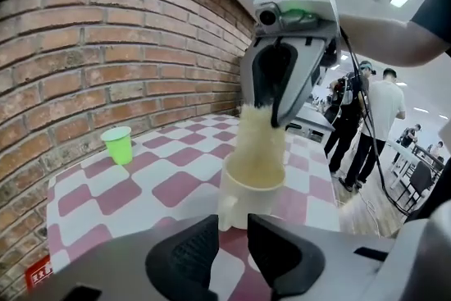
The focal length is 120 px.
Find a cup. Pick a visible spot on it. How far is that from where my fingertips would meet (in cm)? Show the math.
Where the fingertips would meet: at (242, 212), depth ≈ 11.0 cm
Cup: at (239, 199), depth ≈ 13.7 cm
Forward = object depth - fingertip depth = 13.7 - 11.0 = 2.7 cm
Right of the fingertips ≈ -0.1 cm
Down from the fingertips ≈ -0.3 cm
Distance = sqrt(forward^2 + right^2 + down^2) = sqrt(2.7^2 + (-0.1)^2 + (-0.3)^2) = 2.7 cm
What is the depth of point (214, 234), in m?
0.10
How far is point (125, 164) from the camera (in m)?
0.26
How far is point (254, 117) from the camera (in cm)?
12.1
